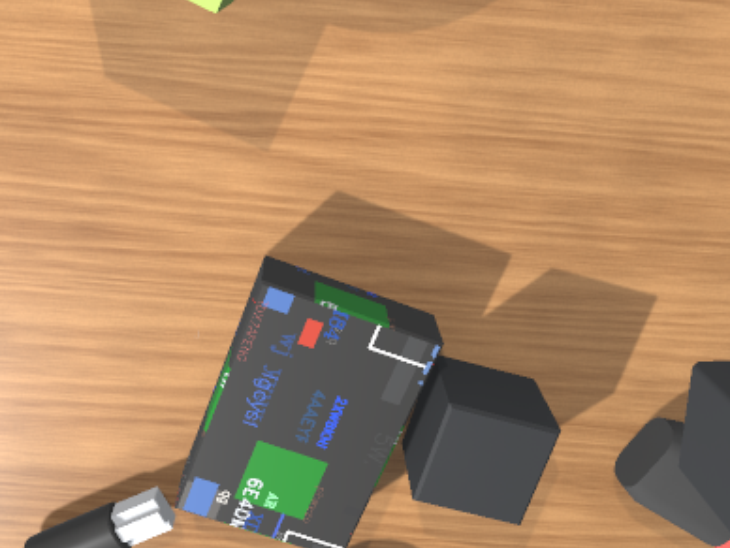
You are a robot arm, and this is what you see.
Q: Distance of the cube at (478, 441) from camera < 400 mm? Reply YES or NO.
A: YES
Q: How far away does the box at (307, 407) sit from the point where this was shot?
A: 231 mm
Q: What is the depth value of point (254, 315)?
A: 221 mm
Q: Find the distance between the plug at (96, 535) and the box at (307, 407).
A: 78 mm
